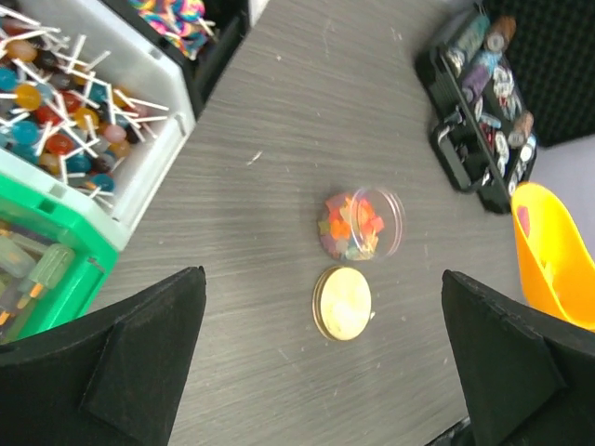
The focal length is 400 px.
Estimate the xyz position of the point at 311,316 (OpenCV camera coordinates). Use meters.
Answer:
(0.016, 0.101, 0.433)

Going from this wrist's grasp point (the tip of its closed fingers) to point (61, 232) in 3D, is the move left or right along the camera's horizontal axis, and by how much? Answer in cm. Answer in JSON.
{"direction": "left", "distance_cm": 14.5}

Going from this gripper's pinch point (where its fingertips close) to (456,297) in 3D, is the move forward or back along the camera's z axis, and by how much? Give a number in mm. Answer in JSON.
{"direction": "back", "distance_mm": 22}

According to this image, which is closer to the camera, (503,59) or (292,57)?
(292,57)

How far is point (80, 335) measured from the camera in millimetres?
85

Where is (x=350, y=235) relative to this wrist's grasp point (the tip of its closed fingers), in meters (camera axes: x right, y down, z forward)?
(0.047, -0.005, 0.278)

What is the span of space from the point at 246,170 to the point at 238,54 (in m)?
0.119

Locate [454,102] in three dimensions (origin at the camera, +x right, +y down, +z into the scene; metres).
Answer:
(0.246, -0.189, 0.612)

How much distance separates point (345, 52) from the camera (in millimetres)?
517

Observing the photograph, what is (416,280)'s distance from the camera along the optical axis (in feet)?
1.845

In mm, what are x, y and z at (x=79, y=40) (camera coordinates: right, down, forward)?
(-139, -117, 268)

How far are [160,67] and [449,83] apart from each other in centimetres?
47.0

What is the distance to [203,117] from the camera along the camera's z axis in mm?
377

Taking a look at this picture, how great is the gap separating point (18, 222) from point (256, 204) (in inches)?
7.78

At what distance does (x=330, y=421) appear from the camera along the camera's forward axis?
433 millimetres

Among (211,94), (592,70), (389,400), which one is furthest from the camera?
(592,70)

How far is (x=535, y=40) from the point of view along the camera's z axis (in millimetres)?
682

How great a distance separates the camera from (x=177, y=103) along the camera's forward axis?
0.994 feet

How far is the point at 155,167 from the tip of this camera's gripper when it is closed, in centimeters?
20.2

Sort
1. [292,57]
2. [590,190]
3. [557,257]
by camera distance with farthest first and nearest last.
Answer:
[590,190] > [292,57] > [557,257]

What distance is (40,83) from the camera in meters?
0.266

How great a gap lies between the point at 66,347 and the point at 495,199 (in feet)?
2.419

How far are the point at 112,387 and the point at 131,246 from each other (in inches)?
9.96

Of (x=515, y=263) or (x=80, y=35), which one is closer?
(x=80, y=35)

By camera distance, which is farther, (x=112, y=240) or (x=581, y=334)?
(x=112, y=240)

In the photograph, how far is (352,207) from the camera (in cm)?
42.4

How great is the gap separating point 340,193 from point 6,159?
318mm
